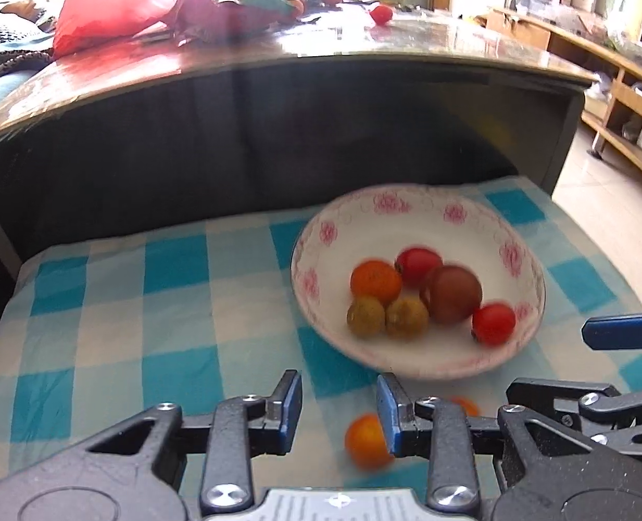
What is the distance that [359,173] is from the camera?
1.144ft

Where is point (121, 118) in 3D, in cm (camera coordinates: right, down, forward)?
(-14.8, -10.7, 24.8)

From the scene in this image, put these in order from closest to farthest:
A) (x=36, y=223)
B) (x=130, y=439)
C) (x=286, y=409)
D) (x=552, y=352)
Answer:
(x=130, y=439) < (x=286, y=409) < (x=552, y=352) < (x=36, y=223)

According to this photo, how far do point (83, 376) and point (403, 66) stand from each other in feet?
1.09

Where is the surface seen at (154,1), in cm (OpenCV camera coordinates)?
(-23.9, -37.2, 42.5)

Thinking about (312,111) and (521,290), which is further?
(312,111)

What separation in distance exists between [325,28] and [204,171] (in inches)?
7.82

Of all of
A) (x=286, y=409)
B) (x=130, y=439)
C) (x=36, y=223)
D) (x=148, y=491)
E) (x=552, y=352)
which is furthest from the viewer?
(x=36, y=223)

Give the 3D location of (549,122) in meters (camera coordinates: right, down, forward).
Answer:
(0.251, -0.159, 0.359)

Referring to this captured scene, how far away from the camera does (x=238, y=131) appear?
28.8 centimetres

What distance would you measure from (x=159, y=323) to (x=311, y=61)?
21.9 cm

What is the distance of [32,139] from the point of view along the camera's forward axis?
0.748 feet

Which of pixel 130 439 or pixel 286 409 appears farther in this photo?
pixel 286 409

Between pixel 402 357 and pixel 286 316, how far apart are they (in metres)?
0.09

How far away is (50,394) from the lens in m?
0.21

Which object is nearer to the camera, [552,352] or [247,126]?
[552,352]

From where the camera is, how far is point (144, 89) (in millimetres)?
236

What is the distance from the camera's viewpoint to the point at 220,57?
0.25 meters

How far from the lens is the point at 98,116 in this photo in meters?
0.24

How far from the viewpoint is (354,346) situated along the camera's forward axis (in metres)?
0.23

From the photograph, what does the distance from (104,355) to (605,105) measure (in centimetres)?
150.0

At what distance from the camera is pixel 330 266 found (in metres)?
0.29

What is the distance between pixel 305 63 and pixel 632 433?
0.931 feet
